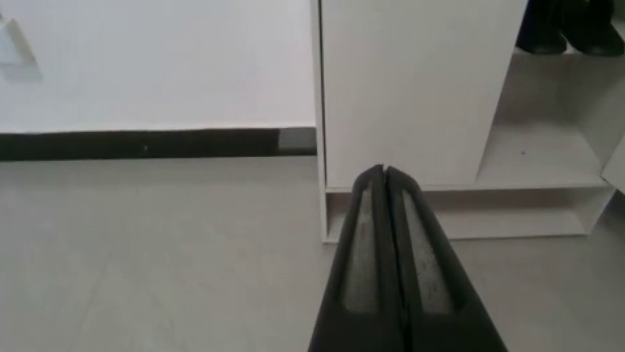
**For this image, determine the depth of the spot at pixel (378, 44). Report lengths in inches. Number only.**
23.3

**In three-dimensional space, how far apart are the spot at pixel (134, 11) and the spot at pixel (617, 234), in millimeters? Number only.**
1106

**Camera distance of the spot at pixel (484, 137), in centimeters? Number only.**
70.4

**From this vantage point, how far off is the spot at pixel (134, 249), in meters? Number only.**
0.912

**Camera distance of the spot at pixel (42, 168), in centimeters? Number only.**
110.3

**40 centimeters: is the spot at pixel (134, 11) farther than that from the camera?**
Yes

